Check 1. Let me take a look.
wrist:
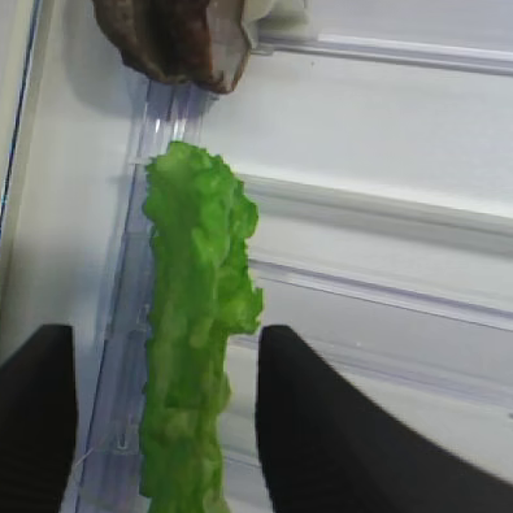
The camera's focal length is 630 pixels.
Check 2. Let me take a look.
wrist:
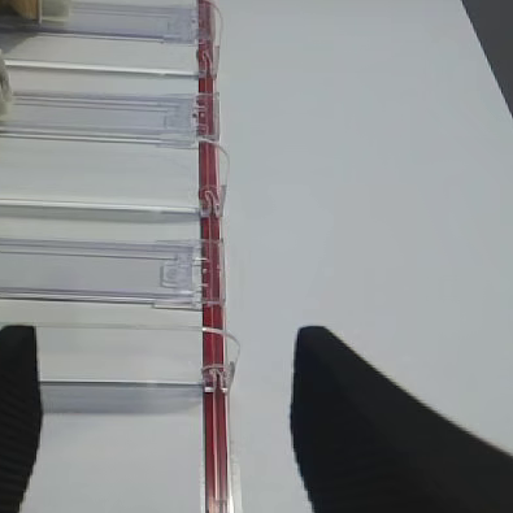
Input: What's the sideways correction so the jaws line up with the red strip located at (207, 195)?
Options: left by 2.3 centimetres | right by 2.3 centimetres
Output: right by 2.3 centimetres
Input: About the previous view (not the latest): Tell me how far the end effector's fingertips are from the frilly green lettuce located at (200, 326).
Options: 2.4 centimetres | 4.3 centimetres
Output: 2.4 centimetres
